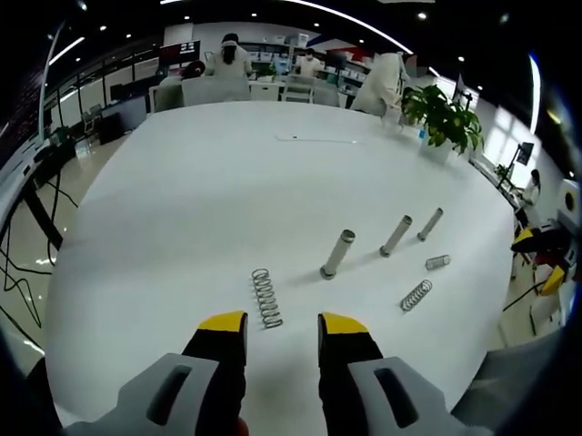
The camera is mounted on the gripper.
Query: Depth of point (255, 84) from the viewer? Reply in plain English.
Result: Point (255, 84) appears at a camera distance of 217.3 cm.
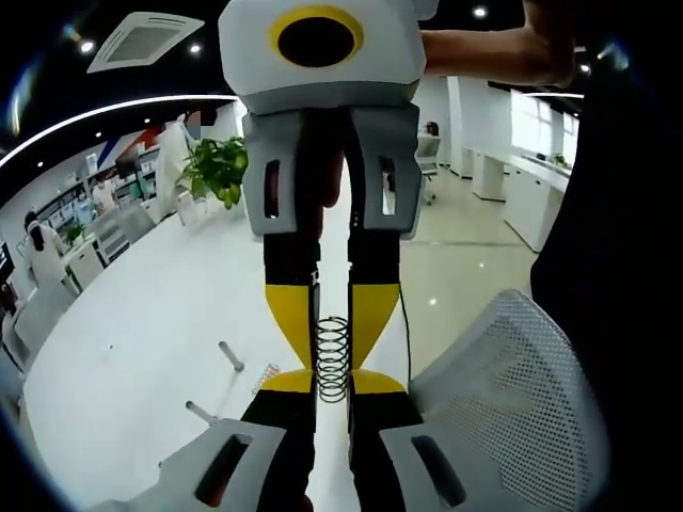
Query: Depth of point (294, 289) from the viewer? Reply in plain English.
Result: Point (294, 289) appears at a camera distance of 9.6 cm.
